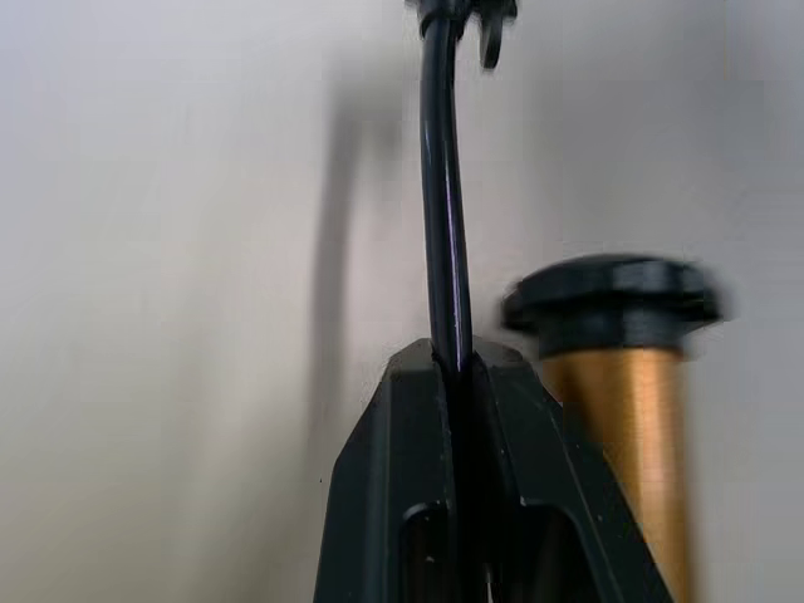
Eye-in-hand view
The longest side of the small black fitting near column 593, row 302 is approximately 4.5 cm.
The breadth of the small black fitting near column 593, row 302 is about 1.9 cm.
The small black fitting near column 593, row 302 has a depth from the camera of 10.1 cm.
